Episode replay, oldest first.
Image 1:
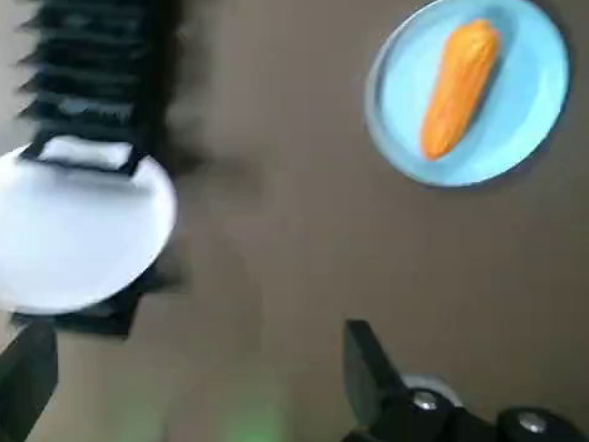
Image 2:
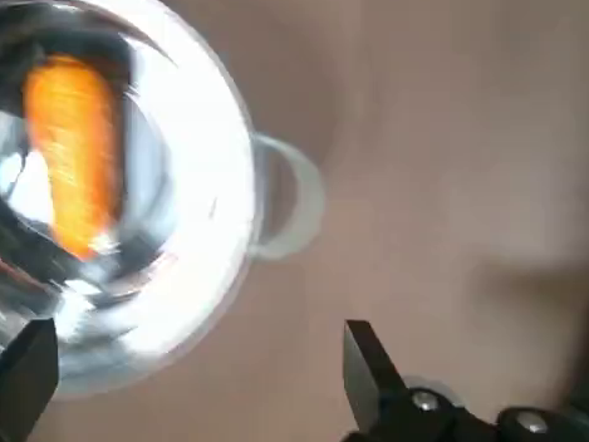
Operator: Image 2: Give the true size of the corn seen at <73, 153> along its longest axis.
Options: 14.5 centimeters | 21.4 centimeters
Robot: 14.5 centimeters
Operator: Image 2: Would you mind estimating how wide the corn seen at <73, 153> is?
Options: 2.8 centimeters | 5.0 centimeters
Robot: 5.0 centimeters
